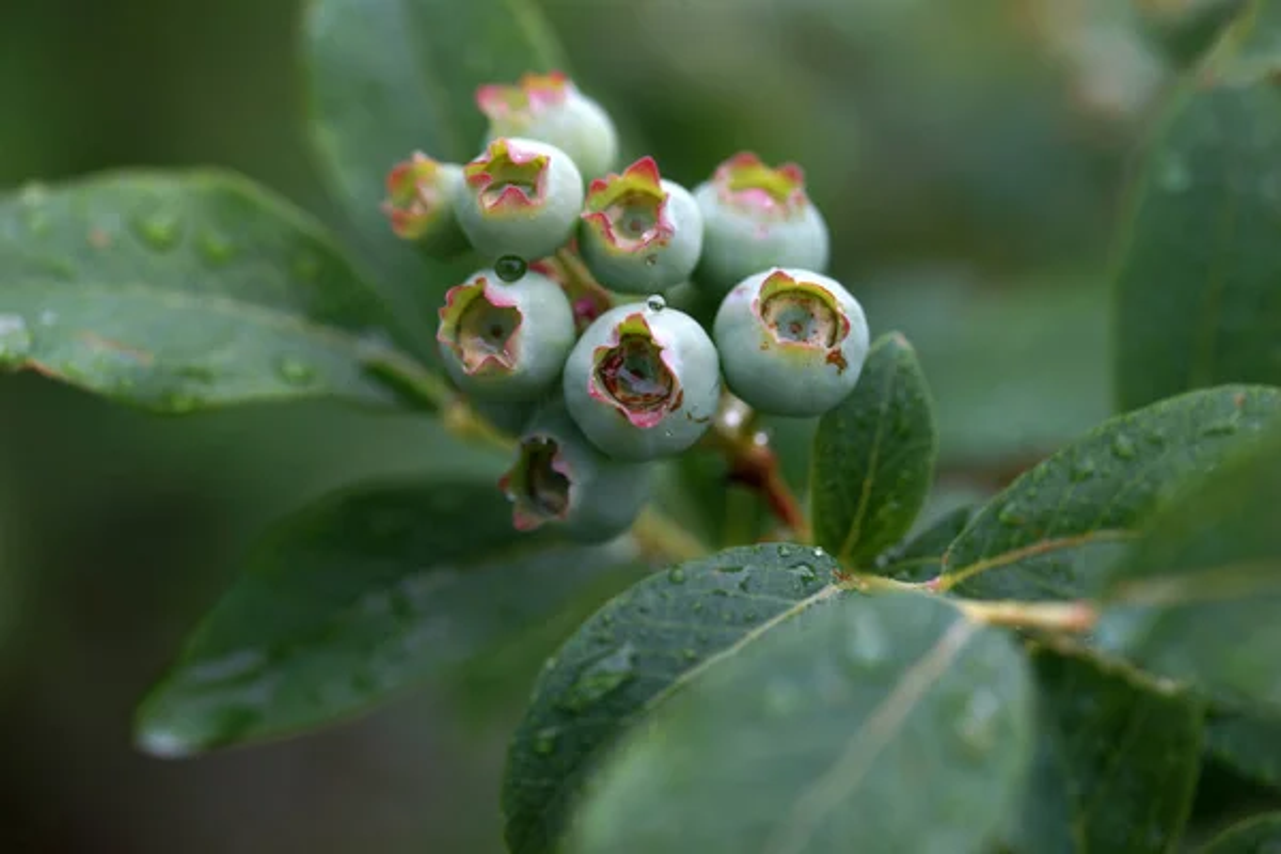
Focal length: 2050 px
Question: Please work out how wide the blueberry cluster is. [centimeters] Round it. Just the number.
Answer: 3

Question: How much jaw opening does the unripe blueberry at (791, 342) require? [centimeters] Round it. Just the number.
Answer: 1

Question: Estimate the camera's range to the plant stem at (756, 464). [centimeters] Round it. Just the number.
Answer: 16

